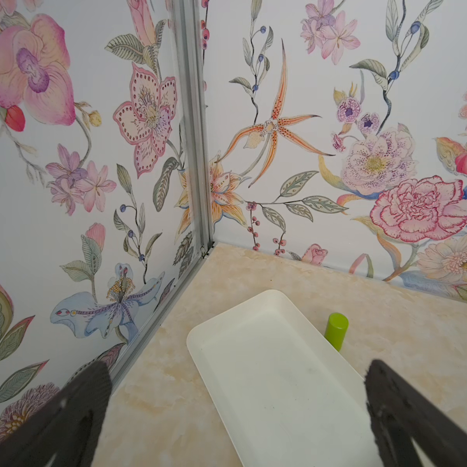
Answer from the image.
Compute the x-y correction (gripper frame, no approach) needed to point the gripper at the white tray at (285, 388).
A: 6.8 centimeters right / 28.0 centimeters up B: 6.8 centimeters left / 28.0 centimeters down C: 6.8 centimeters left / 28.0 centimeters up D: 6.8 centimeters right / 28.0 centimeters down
D
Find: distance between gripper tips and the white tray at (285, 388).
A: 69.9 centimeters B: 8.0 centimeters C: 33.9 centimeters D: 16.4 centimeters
C
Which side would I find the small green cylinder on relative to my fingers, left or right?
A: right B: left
A
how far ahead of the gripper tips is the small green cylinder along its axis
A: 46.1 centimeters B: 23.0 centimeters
B
